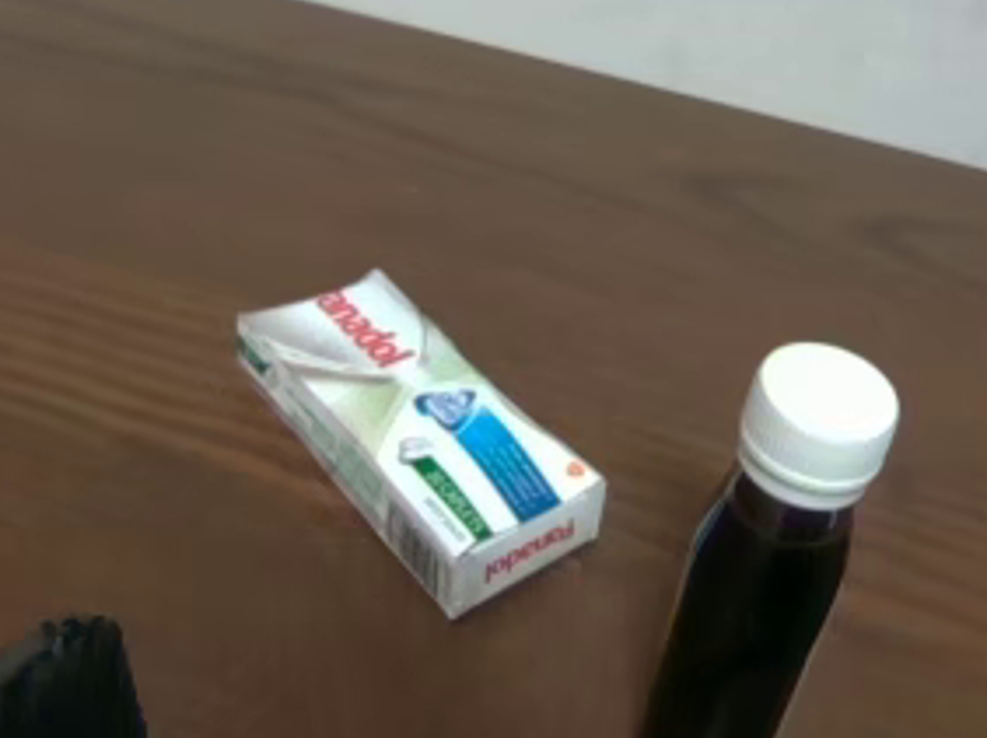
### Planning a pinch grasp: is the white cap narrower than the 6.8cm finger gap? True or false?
True.

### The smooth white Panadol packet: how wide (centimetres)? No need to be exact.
5

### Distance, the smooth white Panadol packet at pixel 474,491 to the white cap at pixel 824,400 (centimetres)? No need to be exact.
11

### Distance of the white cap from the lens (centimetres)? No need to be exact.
22

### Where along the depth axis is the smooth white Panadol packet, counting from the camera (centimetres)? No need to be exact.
29

